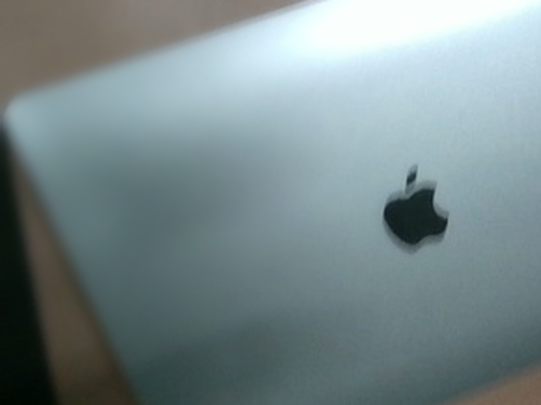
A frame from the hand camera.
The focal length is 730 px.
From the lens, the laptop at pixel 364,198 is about 34.2 centimetres away.
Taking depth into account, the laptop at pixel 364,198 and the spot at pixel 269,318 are 7.3 centimetres apart.
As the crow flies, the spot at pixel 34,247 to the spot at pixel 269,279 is 10.5 centimetres.
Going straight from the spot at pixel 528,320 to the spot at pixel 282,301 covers 12.8 centimetres.
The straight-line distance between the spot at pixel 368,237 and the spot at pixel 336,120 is 5.9 centimetres.
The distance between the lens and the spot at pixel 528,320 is 36.0 centimetres.
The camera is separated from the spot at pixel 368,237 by 34.6 centimetres.
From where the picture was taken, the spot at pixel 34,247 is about 34.6 centimetres away.
